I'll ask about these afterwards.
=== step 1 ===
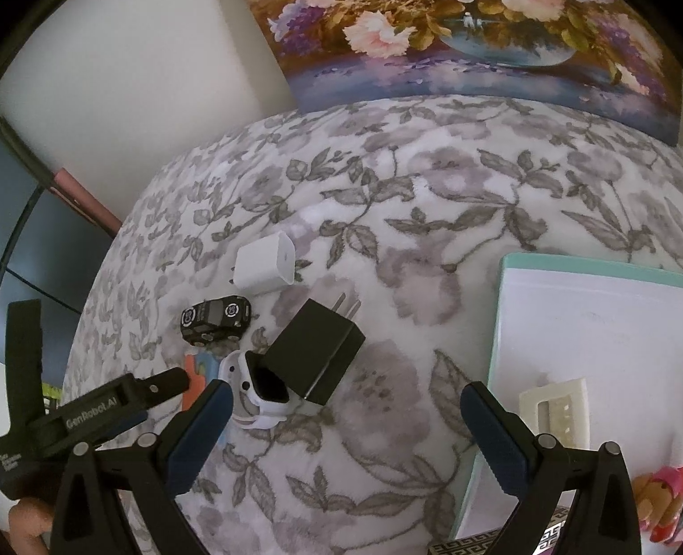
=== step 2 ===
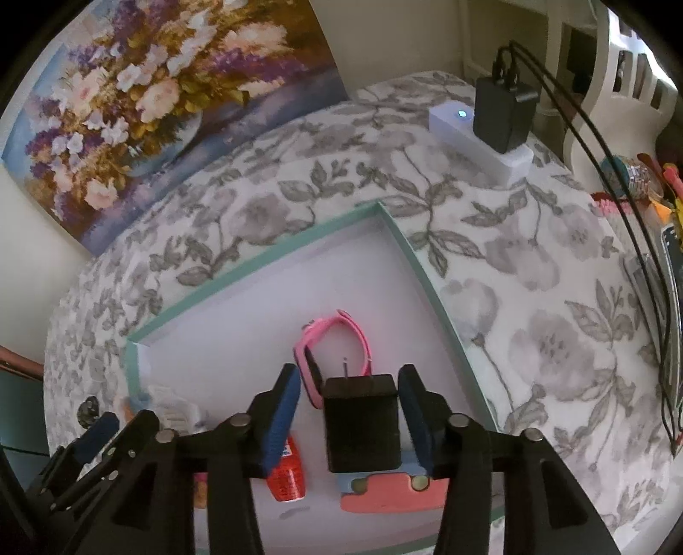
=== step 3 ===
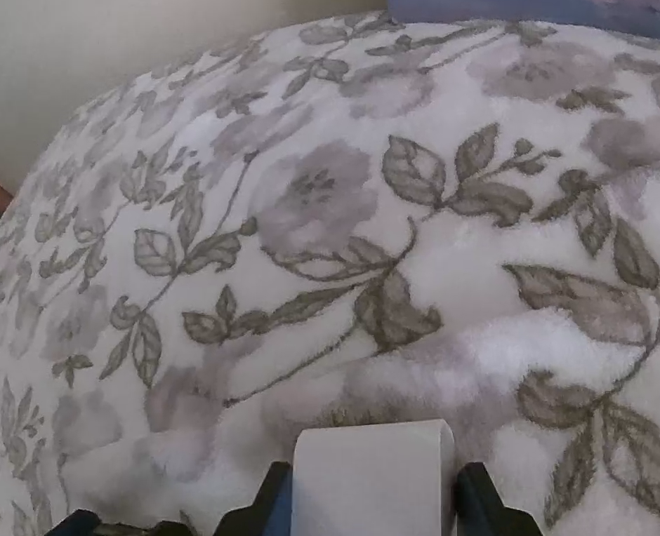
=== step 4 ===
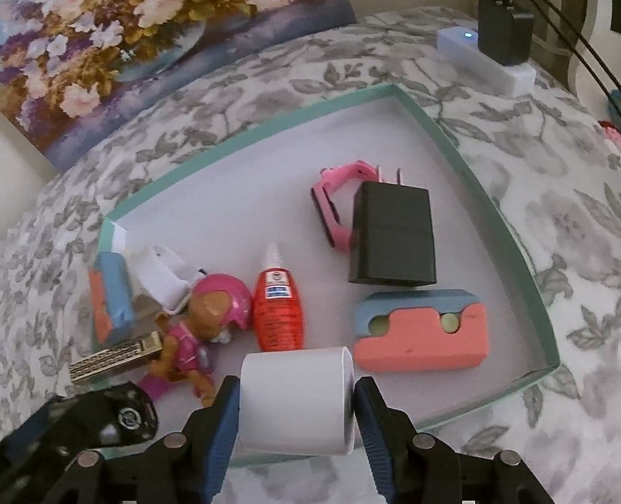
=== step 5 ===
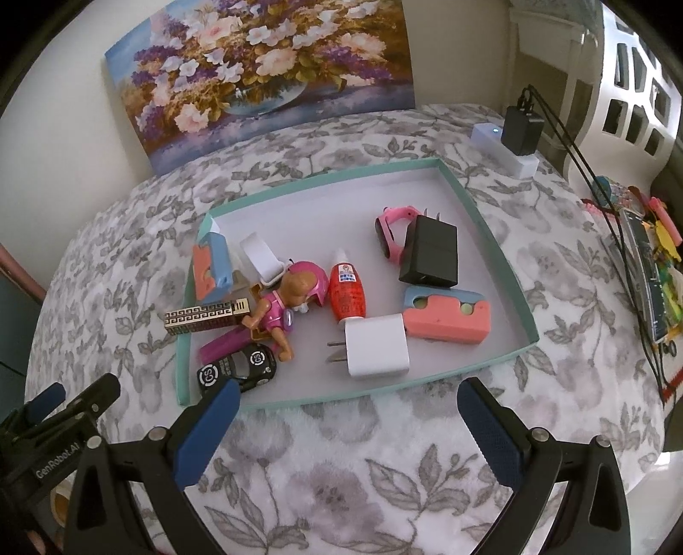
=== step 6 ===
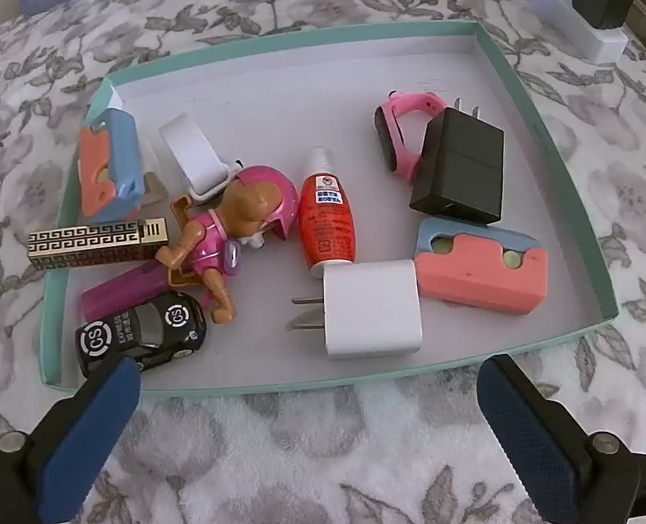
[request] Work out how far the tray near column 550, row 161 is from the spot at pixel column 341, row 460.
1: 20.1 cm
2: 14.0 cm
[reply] 1: 20.1 cm
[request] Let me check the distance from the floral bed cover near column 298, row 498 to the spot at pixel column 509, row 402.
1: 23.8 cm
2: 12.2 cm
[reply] 2: 12.2 cm
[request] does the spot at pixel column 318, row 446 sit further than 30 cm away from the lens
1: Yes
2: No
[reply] 2: No
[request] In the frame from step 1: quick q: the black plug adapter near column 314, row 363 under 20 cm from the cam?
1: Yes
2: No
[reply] 1: Yes
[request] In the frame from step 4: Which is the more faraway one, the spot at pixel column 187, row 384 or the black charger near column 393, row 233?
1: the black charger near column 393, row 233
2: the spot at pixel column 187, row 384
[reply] 2: the spot at pixel column 187, row 384
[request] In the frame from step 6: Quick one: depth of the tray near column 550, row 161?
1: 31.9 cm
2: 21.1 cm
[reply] 2: 21.1 cm
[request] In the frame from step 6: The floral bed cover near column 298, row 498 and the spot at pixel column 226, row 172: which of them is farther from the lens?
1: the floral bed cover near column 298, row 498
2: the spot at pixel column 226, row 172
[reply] 2: the spot at pixel column 226, row 172
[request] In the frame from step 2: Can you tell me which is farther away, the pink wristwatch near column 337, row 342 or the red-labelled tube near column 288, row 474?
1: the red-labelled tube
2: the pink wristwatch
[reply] 2: the pink wristwatch
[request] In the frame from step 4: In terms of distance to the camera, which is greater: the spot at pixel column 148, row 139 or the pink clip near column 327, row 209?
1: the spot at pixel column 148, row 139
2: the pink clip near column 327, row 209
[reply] 1: the spot at pixel column 148, row 139
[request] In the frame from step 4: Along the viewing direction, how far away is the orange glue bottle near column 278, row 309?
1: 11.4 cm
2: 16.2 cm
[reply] 2: 16.2 cm
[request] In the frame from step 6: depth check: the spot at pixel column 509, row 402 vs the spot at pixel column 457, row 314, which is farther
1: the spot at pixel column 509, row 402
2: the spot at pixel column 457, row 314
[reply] 2: the spot at pixel column 457, row 314
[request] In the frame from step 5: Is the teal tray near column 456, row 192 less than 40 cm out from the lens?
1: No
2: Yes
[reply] 2: Yes
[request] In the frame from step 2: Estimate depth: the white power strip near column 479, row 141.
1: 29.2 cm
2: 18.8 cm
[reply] 2: 18.8 cm
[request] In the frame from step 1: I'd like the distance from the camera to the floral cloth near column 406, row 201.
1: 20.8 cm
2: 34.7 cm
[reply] 1: 20.8 cm
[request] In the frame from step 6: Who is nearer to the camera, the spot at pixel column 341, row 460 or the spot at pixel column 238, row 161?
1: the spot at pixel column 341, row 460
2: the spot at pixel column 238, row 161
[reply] 1: the spot at pixel column 341, row 460
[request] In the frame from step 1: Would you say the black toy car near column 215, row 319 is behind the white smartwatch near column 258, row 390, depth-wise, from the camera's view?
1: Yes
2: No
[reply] 1: Yes
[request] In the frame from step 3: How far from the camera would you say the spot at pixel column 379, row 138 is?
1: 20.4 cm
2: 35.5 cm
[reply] 1: 20.4 cm
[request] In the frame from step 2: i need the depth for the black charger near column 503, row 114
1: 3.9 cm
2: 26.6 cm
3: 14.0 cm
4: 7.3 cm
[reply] 3: 14.0 cm
